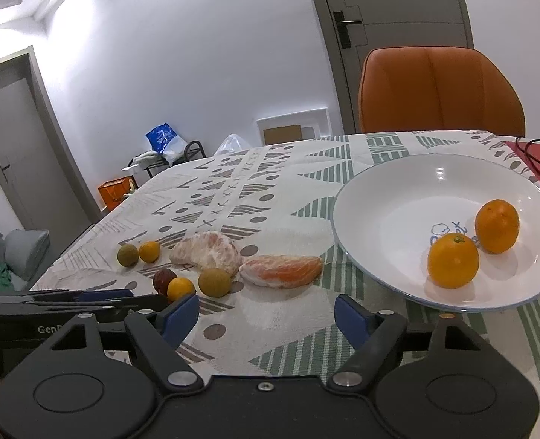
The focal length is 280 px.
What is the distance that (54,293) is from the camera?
0.177 meters

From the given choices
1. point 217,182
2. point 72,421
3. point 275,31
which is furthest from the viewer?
point 275,31

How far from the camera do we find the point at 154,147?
5.909 ft

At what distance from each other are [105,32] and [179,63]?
792mm

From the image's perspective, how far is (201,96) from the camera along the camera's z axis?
173.4cm

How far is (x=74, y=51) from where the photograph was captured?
1.682 m

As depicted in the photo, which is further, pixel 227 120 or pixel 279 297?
pixel 227 120

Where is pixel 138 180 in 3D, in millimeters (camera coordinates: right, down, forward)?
(-1076, -325, 2110)

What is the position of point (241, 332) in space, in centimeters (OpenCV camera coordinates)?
(-2.0, 8.0, 18.8)

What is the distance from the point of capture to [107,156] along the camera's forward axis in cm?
224.2

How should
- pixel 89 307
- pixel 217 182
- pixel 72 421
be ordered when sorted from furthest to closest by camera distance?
pixel 217 182 → pixel 89 307 → pixel 72 421

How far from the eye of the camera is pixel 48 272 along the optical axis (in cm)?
34.4

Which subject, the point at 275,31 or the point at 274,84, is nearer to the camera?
the point at 275,31

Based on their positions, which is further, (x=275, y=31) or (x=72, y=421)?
(x=275, y=31)

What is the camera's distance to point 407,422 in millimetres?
38

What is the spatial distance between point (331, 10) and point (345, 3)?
9.6 centimetres

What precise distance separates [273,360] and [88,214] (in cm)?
297.2

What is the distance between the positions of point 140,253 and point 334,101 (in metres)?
1.529

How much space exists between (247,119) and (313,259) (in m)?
1.684

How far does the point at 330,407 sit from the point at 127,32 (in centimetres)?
231.2

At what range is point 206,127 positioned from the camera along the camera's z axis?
1857mm

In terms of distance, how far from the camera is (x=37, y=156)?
191.9 centimetres

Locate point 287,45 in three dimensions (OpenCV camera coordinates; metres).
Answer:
(0.106, -1.012, 1.408)
